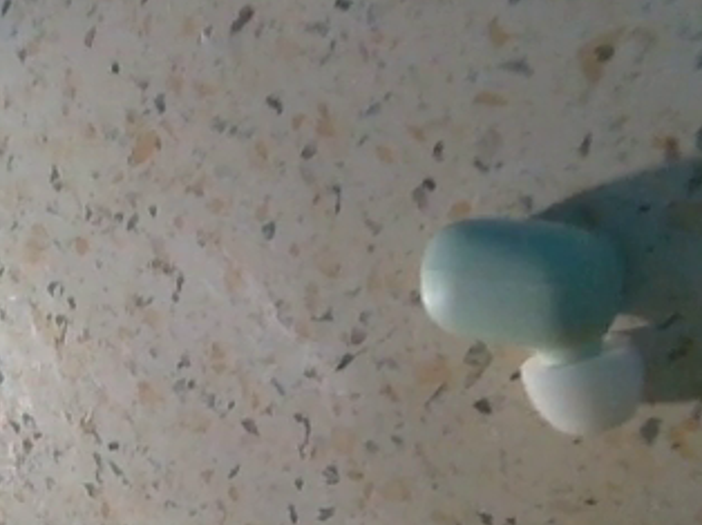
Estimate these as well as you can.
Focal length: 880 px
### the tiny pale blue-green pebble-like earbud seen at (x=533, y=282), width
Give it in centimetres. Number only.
1.4

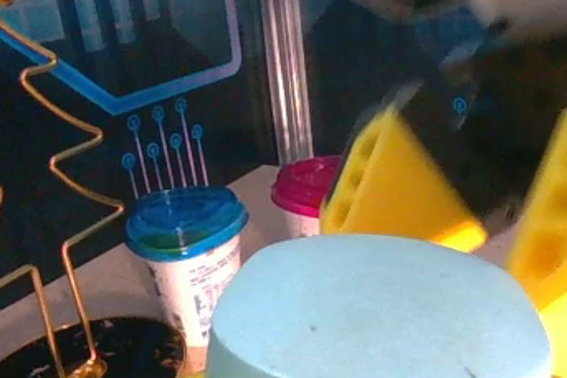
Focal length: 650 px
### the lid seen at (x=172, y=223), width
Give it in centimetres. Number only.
9.4

